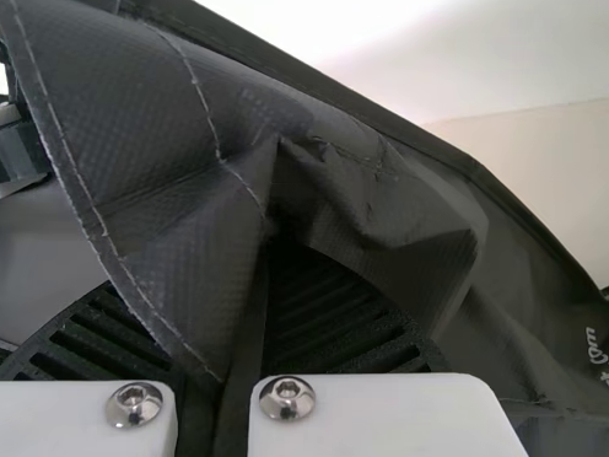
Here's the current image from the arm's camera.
Q: Would you say point x=458, y=43 sits under 19 cm away from the camera? Reply YES or NO.
A: NO
Q: Find the distance between point x=587, y=164 and point x=608, y=57. Give it in cm. Round it.
A: 8
Q: Is point x=551, y=82 farther from the camera than point x=602, y=41? Reply YES or NO.
A: YES
